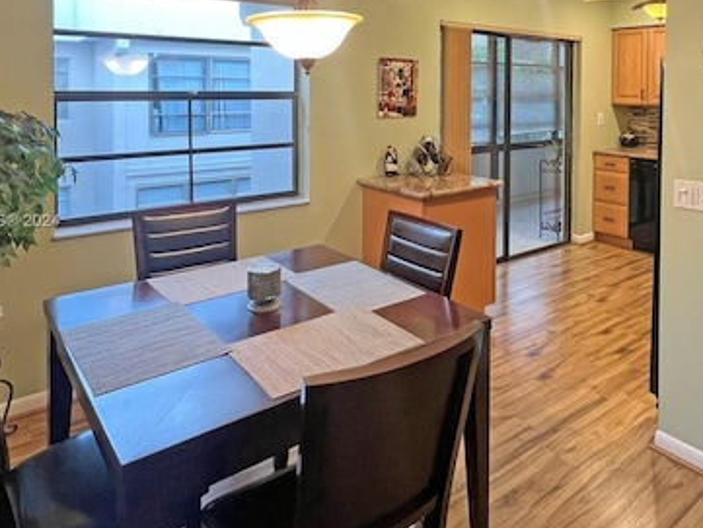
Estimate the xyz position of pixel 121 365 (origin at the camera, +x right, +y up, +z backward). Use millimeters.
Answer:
(-587, -258, -1846)

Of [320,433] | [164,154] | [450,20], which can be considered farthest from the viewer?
[450,20]

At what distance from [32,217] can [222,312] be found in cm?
104

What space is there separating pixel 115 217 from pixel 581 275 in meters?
3.49

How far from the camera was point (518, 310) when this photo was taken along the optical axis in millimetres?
4509

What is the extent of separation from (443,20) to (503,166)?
153cm

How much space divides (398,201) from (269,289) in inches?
78.7

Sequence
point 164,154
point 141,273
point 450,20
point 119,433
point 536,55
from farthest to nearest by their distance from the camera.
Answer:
point 536,55, point 450,20, point 164,154, point 141,273, point 119,433

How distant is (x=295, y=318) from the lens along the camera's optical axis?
218 cm

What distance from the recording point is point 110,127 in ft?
11.8

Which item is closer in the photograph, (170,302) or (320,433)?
(320,433)

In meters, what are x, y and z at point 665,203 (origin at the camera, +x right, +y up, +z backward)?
(1.27, 0.24, -2.56)

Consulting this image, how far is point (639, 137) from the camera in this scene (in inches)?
246

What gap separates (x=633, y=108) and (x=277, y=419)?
19.6 feet

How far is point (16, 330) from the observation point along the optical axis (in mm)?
3339

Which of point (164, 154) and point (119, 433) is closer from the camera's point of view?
point (119, 433)

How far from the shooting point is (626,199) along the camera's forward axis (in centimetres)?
601

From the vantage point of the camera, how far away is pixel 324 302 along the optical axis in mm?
2317

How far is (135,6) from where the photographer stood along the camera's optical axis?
11.8 feet

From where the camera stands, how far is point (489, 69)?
5.40m

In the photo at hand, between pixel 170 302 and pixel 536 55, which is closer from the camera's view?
pixel 170 302

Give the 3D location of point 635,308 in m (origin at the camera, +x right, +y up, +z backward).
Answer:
(1.96, -0.31, -4.42)

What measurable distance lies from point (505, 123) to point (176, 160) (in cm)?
300
